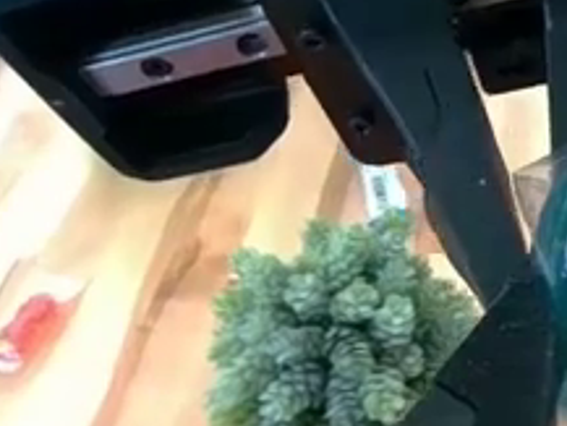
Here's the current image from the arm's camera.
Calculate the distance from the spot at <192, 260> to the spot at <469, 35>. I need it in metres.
My estimate is 0.475 metres.
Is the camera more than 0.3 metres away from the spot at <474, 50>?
No
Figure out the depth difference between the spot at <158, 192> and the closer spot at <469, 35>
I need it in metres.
Roughly 0.514 metres farther from the camera.
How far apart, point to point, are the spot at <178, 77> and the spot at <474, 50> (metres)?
approx 0.060 metres
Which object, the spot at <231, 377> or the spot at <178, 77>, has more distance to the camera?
I think the spot at <231, 377>.
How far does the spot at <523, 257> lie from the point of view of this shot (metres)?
The depth is 0.113 metres.
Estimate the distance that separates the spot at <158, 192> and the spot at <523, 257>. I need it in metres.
Around 0.576 metres, point to point.
